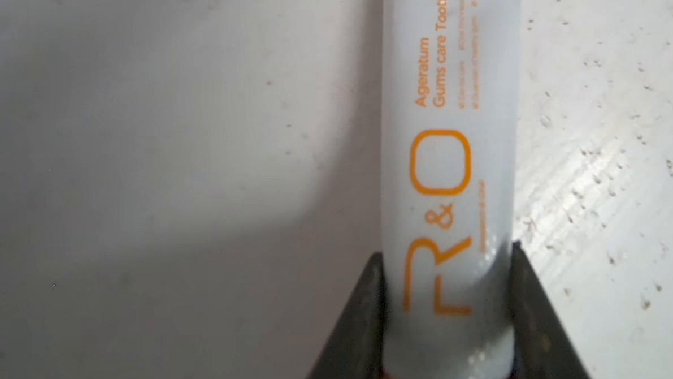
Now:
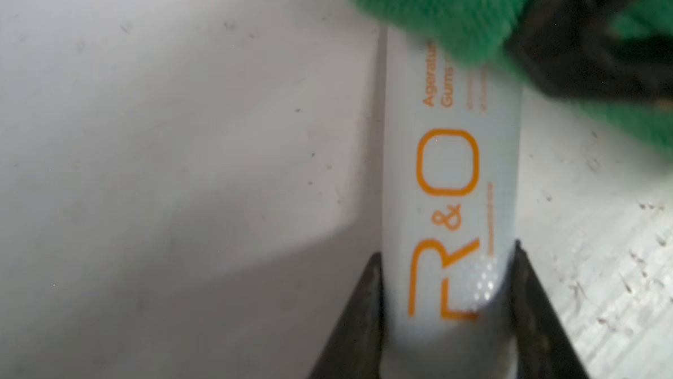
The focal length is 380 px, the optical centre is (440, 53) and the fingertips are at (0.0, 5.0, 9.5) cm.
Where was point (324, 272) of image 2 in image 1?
[310, 247]
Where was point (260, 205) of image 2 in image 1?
[237, 176]
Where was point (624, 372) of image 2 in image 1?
[565, 284]
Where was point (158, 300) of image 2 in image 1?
[143, 275]
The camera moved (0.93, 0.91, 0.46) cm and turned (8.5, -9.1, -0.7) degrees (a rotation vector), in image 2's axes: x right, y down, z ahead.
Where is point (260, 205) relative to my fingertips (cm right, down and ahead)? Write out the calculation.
Match in image 1: (237, 176)
Lens distortion: small
Without the rotation = (237, 176) rotated by (-8.5, 9.1, 0.7) degrees = (298, 228)
Parallax in x = 298 − 260 = 38 px
Pixels from centre = 298 − 440 = -142 px
Depth = (focal length × move right − pixels from centre × move ahead) ÷ parallax = (380 × 0.93 − (-142) × 0.46) ÷ 38 = (353.4 − (-65.32)) ÷ 38 = 418.72 ÷ 38 = 11.0 cm
Right of the camera ≈ -5.2 cm
Down from the camera ≈ 4.1 cm
From the fingertips = (right, down, depth) − fingertips = (-5.2, 4.1, 11.0) − (0.0, 5.0, 9.5) = (-5.2, -0.9, 1.5) cm
If I closed now, would that point be between the fingertips? no
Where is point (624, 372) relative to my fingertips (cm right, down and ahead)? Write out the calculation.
Match in image 1: (565, 284)
Lens distortion: small
Without the rotation = (565, 284) rotated by (-8.5, 9.1, 0.7) degrees = (652, 394)
Parallax in x = 652 − 624 = 28 px
Pixels from centre = 652 − 440 = 212 px
Depth = (focal length × move right − pixels from centre × move ahead) ÷ parallax = (380 × 0.93 − 212 × 0.46) ÷ 28 = (353.4 − 97.52) ÷ 28 = 255.88 ÷ 28 = 9.1 cm
Right of the camera ≈ 4.4 cm
Down from the camera ≈ 7.2 cm
From the fingertips = (right, down, depth) − fingertips = (4.4, 7.2, 9.1) − (0.0, 5.0, 9.5) = (4.4, 2.2, -0.4) cm
If I closed now, would that point be between the fingertips? maybe
